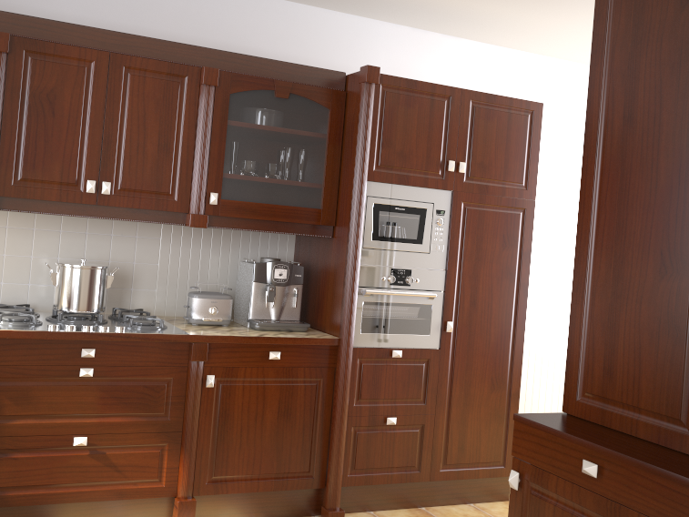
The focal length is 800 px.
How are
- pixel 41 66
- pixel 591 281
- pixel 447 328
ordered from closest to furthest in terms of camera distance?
pixel 591 281, pixel 41 66, pixel 447 328

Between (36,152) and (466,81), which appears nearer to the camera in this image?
(36,152)

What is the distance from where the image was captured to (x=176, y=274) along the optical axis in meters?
3.88

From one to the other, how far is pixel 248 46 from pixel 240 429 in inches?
73.3

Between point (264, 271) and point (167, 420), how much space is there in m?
0.80

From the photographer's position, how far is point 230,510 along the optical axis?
349cm

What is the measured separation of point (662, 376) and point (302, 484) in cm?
192

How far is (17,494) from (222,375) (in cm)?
91

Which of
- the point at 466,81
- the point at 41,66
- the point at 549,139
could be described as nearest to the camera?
the point at 41,66

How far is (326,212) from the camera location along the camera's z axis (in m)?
3.71

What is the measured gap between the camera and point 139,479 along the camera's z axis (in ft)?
10.8

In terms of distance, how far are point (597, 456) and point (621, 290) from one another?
47 centimetres

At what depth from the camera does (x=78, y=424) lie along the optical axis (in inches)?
124

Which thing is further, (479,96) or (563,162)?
(563,162)

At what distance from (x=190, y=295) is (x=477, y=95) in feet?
5.50

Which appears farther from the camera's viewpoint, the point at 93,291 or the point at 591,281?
the point at 93,291

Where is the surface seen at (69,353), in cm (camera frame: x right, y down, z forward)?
(-107, 37, 312)

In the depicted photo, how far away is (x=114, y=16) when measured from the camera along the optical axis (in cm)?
366

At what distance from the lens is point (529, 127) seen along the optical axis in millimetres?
4081

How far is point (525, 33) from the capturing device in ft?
14.3

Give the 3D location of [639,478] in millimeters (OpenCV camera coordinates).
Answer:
(702, 523, 1979)

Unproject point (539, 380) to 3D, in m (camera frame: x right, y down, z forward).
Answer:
(1.17, 0.73, 4.94)

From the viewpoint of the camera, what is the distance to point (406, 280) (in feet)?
12.5
